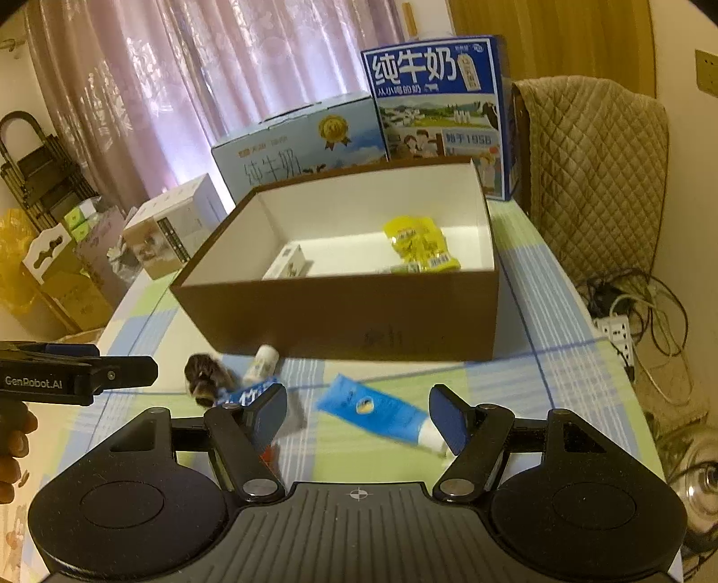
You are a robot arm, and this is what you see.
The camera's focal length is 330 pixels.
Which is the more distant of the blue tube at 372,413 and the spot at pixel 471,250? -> the spot at pixel 471,250
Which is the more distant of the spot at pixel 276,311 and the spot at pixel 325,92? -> the spot at pixel 325,92
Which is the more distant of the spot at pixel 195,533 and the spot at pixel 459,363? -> the spot at pixel 459,363
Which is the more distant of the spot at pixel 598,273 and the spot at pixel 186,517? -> the spot at pixel 598,273
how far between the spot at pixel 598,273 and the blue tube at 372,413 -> about 77.7 centimetres
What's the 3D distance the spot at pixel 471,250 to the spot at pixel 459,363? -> about 19.6 centimetres
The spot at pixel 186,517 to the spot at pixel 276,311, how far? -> about 30.9 centimetres
